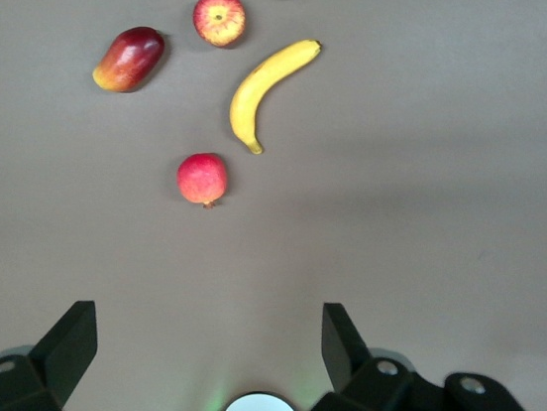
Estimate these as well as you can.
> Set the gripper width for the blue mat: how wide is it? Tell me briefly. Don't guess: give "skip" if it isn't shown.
skip
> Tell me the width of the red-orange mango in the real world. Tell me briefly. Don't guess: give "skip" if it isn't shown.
The breadth of the red-orange mango is about 6.5 cm.
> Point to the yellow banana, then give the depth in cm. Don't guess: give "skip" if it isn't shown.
(257, 83), 56.9 cm
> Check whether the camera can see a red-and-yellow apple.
Yes
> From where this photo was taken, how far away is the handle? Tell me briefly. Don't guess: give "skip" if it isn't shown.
skip
